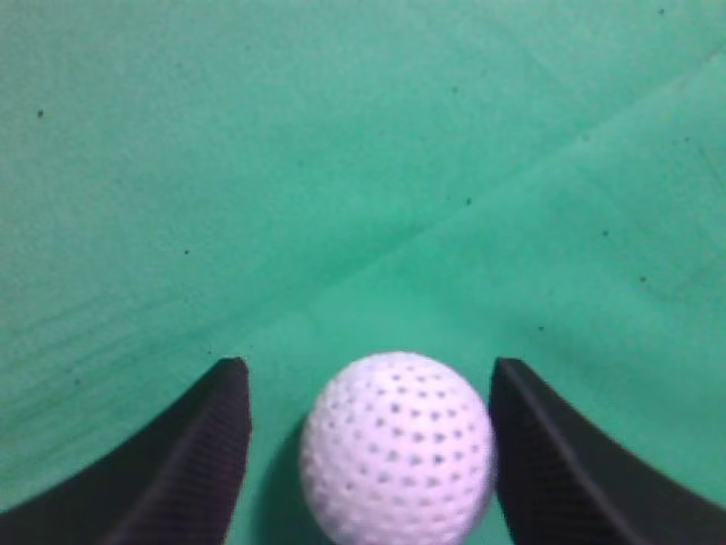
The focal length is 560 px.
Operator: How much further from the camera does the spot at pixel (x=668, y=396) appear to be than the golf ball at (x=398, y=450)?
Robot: approximately 0.051 m
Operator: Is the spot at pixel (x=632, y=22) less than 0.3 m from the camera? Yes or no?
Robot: yes
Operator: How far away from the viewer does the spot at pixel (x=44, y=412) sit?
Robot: approximately 0.126 m
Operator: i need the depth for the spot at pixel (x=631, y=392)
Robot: approximately 0.146 m
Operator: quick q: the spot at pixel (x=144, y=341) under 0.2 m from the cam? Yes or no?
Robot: yes
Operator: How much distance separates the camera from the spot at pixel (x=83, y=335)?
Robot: approximately 0.128 m
